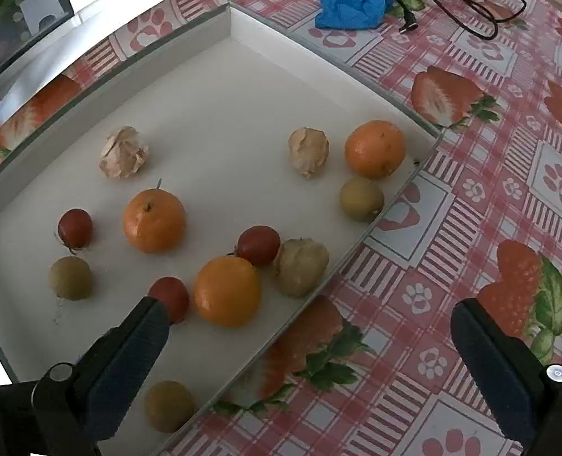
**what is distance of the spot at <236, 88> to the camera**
Roughly 245 millimeters

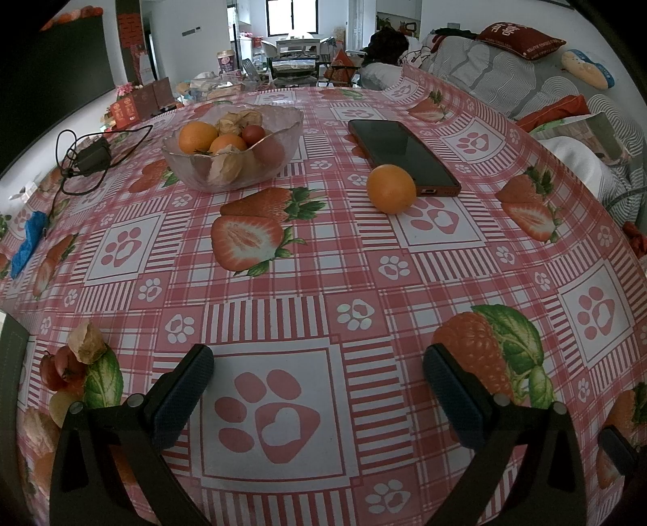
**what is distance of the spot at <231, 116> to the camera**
Roughly 187 millimeters

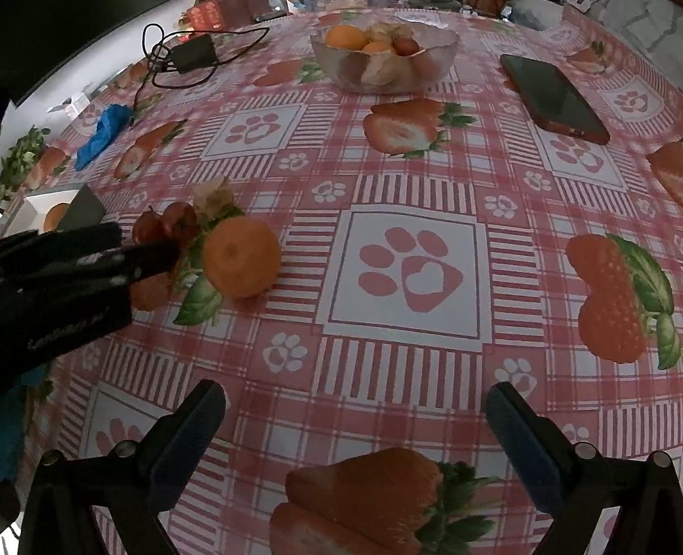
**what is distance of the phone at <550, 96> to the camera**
Roughly 202 millimeters

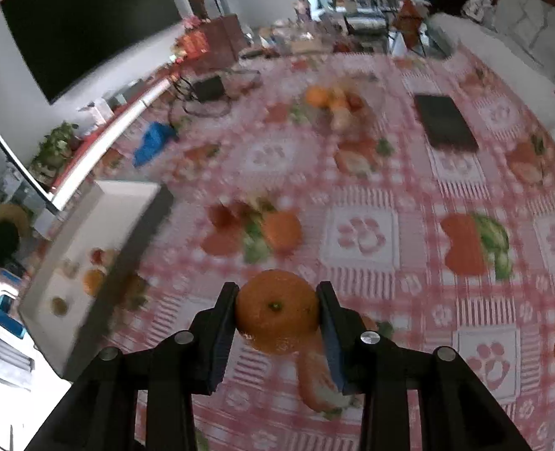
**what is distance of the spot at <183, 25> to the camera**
Roughly 2172 millimeters

